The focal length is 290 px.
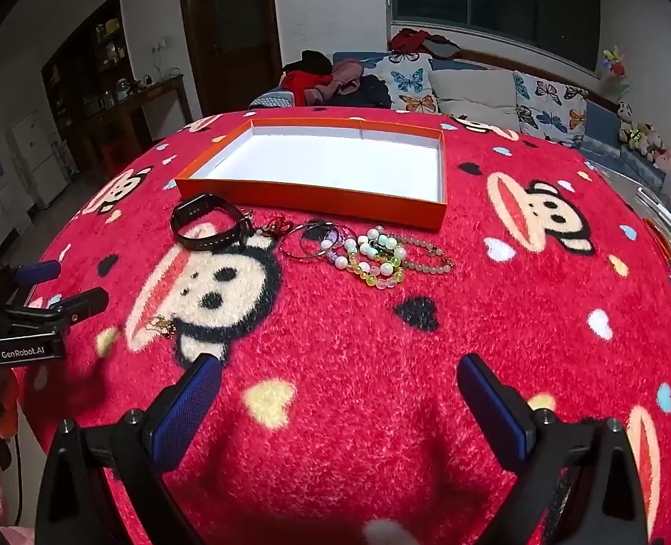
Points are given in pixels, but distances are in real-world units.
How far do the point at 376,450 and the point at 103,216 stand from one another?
18.23 inches

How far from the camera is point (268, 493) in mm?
113

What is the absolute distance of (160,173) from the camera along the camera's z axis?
38.8 centimetres

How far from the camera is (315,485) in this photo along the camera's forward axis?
11.6 centimetres

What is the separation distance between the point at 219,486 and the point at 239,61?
107.43 inches

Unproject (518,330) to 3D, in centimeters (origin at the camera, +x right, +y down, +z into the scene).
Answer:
(12.8, 4.0, 16.6)

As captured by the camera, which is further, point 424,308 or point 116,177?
point 116,177

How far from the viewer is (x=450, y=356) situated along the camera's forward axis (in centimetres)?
16.0

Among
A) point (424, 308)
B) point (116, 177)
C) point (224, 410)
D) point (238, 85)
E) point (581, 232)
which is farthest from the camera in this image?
point (238, 85)

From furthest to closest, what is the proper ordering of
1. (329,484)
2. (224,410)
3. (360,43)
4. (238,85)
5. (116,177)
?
(238,85), (360,43), (116,177), (224,410), (329,484)

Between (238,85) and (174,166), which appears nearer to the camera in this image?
(174,166)

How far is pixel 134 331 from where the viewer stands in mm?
185

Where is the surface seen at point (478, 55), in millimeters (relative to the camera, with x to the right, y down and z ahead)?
(1022, -1578, 1403)

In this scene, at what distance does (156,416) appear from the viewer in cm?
6.3

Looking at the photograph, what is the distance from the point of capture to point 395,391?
14.9cm

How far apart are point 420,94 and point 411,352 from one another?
1.766 m

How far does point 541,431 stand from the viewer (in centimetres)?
5.6

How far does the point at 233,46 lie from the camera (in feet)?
5.775

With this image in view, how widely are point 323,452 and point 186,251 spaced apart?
0.211 meters

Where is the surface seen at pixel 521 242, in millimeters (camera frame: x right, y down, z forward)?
(178, -29, 229)

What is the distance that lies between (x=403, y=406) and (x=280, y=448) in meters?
0.072

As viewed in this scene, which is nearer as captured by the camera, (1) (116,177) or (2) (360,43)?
(1) (116,177)

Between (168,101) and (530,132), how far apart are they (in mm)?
3032
